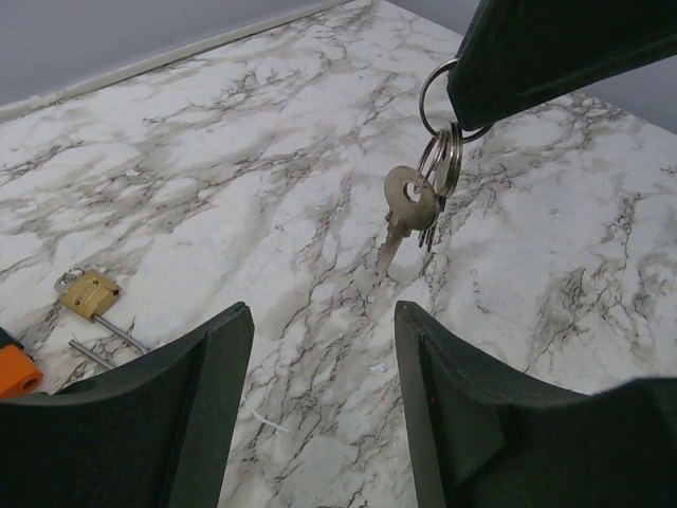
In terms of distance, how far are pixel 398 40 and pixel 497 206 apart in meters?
0.34

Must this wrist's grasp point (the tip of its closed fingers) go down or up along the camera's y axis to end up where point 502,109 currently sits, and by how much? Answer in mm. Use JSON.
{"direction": "up", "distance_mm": 52}

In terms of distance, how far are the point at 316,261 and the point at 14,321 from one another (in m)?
0.21

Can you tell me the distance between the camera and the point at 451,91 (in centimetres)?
9.4

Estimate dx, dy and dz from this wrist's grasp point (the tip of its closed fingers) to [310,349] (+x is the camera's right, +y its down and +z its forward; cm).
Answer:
(-1.5, 4.4, 13.9)

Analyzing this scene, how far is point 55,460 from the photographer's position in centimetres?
5.2

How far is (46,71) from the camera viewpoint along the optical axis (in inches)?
17.64

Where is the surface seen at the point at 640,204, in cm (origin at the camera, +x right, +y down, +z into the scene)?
(30.2, -5.5, 41.5)

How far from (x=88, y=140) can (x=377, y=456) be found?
0.39 meters

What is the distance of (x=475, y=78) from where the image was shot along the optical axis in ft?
0.30

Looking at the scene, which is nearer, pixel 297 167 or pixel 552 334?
pixel 552 334

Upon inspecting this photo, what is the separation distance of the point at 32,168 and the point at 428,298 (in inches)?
14.52

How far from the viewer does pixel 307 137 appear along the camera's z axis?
0.43 metres

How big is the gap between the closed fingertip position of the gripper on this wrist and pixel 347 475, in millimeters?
142

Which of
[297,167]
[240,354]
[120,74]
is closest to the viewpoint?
[240,354]

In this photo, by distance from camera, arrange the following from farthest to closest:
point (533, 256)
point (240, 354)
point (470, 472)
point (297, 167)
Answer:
point (297, 167) → point (533, 256) → point (240, 354) → point (470, 472)

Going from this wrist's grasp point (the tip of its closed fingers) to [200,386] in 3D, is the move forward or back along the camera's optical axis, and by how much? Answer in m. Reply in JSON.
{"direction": "back", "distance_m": 0.055}

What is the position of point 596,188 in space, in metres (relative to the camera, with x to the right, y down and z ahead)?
(0.262, -0.073, 0.424)

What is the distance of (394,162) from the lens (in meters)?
0.42

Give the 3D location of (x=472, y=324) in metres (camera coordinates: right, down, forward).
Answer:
(0.098, 0.049, 0.312)

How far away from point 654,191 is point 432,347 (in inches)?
18.24

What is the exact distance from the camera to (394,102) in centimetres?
48.9

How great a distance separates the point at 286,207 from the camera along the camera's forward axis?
0.37 metres

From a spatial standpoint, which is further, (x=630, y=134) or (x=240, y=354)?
(x=630, y=134)

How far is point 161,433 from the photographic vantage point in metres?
0.07

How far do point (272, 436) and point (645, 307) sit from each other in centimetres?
31.1
